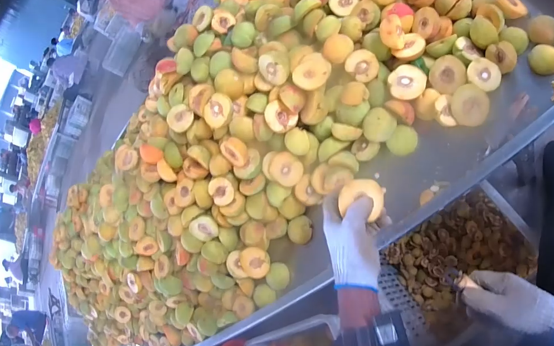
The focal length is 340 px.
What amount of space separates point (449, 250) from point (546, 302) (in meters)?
0.52

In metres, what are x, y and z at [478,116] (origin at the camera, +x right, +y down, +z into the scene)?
(0.329, -0.093, 0.493)

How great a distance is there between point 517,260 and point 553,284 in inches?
15.68

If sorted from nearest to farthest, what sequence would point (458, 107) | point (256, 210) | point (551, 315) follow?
point (551, 315) → point (458, 107) → point (256, 210)

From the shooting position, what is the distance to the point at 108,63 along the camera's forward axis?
383.0 cm

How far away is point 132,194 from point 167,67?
13.86 inches

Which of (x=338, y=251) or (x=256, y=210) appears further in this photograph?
(x=256, y=210)

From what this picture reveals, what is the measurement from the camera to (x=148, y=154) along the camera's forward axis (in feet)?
2.60

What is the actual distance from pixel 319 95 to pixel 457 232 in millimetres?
522

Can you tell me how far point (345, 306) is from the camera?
0.43m

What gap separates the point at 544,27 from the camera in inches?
16.41

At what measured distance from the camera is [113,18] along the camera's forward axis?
351.4 cm

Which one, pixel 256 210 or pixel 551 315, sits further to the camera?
pixel 256 210

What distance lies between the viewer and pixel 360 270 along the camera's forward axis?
1.424 feet

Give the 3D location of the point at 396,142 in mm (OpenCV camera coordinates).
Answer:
(214, -55, 593)

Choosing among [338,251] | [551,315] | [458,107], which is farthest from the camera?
[458,107]

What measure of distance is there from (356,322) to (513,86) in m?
0.47

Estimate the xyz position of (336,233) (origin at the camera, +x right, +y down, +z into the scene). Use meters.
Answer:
(0.079, 0.082, 0.460)

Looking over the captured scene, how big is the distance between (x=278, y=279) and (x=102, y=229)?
0.65m

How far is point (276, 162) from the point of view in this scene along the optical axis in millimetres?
688

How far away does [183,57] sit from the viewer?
2.425 ft

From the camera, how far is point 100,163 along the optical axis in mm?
1593
